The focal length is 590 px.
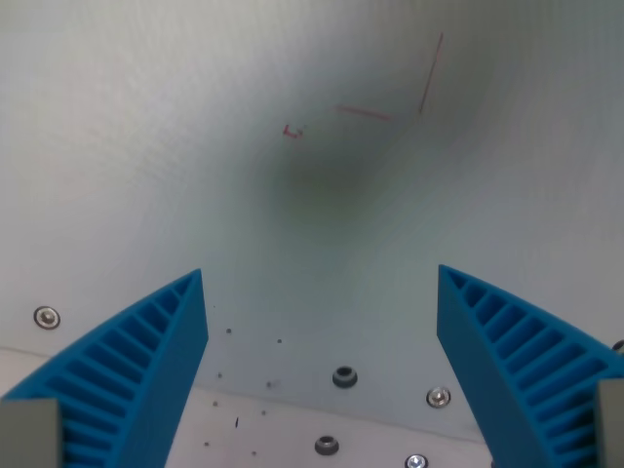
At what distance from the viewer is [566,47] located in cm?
34.7

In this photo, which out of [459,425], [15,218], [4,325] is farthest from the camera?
[459,425]

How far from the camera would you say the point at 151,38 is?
0.34 meters

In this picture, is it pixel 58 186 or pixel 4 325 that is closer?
pixel 58 186

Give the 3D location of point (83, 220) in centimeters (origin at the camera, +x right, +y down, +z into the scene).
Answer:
(-14.7, -1.7, 38.2)

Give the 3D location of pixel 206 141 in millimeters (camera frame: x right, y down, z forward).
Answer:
(-66, -65, 364)

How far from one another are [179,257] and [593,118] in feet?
0.90

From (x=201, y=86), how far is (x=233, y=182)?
61 mm

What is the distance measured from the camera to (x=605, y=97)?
0.36 m

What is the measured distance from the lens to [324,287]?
0.40 metres

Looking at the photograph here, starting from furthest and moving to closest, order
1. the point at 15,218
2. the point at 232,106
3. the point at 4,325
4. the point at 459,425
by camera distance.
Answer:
1. the point at 459,425
2. the point at 4,325
3. the point at 15,218
4. the point at 232,106

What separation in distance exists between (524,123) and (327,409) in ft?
0.79

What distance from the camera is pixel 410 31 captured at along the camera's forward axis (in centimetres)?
34.2

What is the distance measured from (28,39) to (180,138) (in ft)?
0.33

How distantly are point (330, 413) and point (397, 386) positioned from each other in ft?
0.18

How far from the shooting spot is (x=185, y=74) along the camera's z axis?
34.9 centimetres

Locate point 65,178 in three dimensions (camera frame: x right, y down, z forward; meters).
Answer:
(-0.154, -0.043, 0.371)

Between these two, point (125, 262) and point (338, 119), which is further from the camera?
point (125, 262)

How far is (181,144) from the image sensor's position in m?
0.36

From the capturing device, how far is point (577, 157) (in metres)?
0.37

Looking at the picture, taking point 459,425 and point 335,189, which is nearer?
point 335,189

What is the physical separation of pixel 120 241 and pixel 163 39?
130 millimetres

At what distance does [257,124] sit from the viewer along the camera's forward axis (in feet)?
1.18
